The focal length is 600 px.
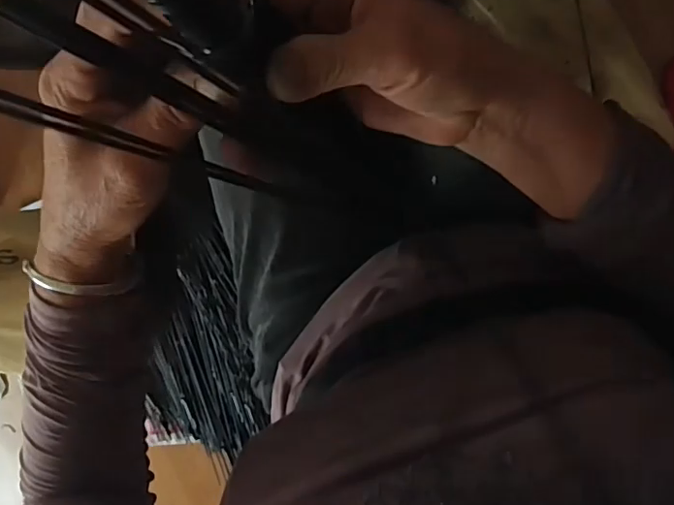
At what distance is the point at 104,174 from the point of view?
0.700ft

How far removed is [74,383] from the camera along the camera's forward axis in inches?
11.23

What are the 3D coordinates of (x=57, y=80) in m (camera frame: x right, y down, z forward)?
(-0.103, -0.064, 0.199)

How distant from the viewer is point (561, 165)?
0.267 m

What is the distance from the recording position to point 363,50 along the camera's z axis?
8.62 inches

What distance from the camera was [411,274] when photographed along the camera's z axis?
1.291ft

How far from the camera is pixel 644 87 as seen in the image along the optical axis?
96.2 centimetres

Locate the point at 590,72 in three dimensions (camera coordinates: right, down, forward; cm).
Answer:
(48.9, -30.8, 100.7)

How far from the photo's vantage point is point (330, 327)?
0.433m

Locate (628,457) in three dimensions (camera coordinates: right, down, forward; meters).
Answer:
(0.107, 0.073, 0.186)

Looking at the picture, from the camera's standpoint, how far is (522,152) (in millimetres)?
269

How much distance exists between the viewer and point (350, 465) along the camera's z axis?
249mm
